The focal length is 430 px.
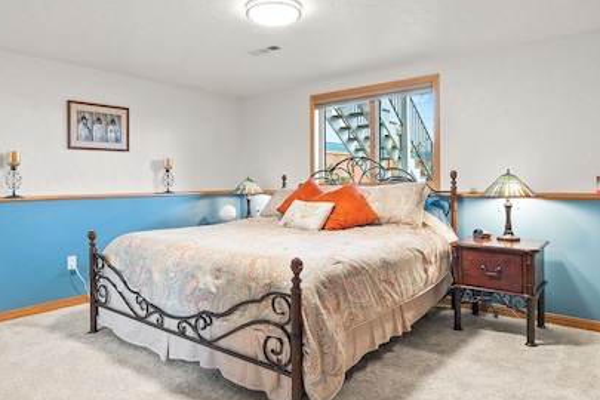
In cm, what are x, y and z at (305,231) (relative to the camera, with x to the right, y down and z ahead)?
(5, 24, 336)

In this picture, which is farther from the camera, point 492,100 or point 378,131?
point 378,131

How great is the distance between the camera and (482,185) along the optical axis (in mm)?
3801

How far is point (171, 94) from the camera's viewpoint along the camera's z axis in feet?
16.0

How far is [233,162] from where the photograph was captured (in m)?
5.65

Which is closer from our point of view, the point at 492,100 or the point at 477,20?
the point at 477,20

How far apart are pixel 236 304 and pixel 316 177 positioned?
2.83 m

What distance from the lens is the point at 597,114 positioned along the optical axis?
10.7ft

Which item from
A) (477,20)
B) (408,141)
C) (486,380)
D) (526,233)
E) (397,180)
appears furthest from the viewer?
(408,141)

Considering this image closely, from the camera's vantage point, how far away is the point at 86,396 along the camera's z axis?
227 centimetres

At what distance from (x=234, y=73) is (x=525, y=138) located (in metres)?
2.82

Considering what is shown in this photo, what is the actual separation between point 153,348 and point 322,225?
1507 millimetres

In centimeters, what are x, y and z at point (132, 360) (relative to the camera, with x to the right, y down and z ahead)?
(-104, 99, 271)

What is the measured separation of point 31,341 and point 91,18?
7.53 ft

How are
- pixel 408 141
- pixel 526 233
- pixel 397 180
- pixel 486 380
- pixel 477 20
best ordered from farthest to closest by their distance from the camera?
1. pixel 408 141
2. pixel 397 180
3. pixel 526 233
4. pixel 477 20
5. pixel 486 380

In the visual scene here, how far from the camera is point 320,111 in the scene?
16.2 ft

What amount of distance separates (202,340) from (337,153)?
10.6 feet

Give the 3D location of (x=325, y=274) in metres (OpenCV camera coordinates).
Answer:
(0.13, 0.37, 2.18)

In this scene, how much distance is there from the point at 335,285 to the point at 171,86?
3.60 meters

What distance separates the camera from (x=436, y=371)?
2.56 meters

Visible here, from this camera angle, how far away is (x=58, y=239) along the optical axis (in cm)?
392

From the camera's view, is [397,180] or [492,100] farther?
[397,180]

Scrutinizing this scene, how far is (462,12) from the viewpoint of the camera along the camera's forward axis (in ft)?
9.46
